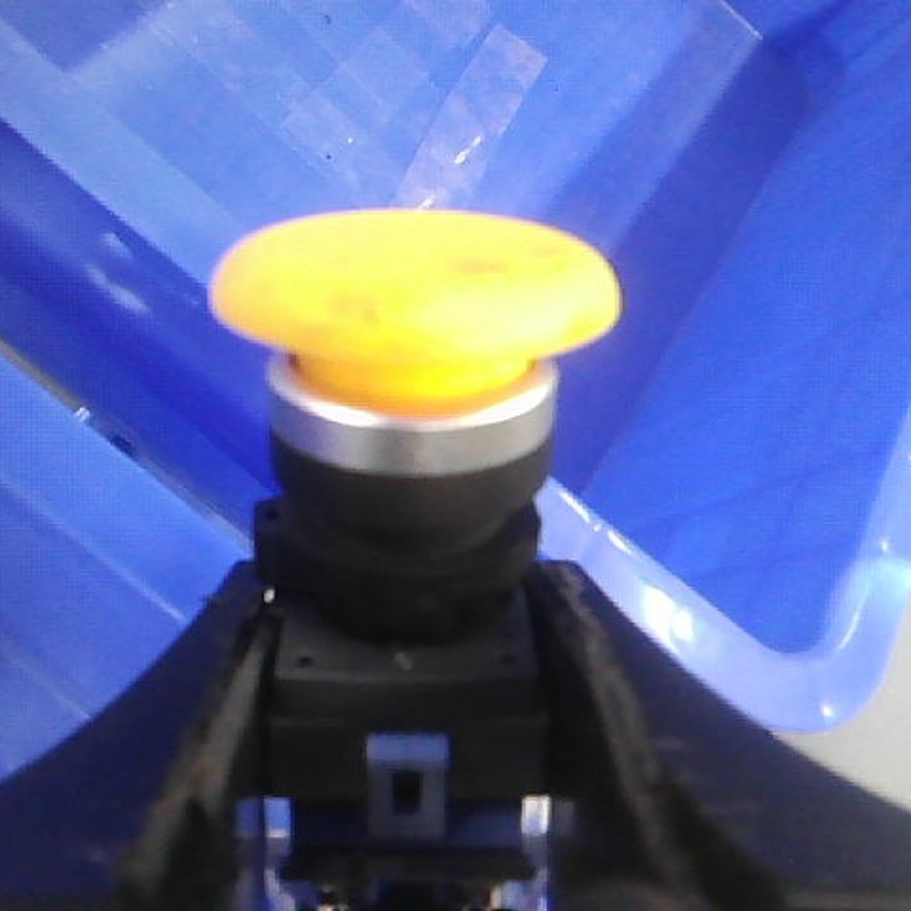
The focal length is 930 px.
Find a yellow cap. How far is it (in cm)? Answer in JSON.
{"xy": [409, 312], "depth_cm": 8.7}
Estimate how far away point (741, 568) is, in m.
0.234
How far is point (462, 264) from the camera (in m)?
0.096
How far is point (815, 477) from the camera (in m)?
0.237
